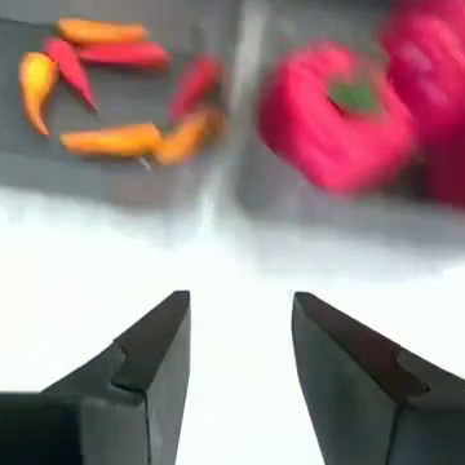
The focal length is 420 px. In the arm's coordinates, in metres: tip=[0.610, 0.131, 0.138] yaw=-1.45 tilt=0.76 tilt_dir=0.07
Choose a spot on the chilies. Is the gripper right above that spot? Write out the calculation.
Chilies: pixel (72, 69)
Where the gripper would land: (213, 360)
Gap right in the picture: about -0.091 m
Gap up in the picture: about 0.176 m
Picture right, in the arm's axes = (cos(yaw), sin(yaw)) = (cos(-1.45), sin(-1.45)) = (0.121, -0.993)
Picture up, in the arm's axes = (-sin(yaw), cos(yaw)) = (0.993, 0.121)
Move = gap right * picture right + gap up * picture up = -0.091 * (0.121, -0.993) + 0.176 * (0.993, 0.121) = (0.164, 0.112) m
Goal = tip + move = (0.610, 0.131) + (0.164, 0.112) = (0.774, 0.243) m
Length of the move = sqrt(0.164^2 + 0.112^2) = 0.199 m
Lined up (within 0.02 m)? 0.199 >= 0.02, so no
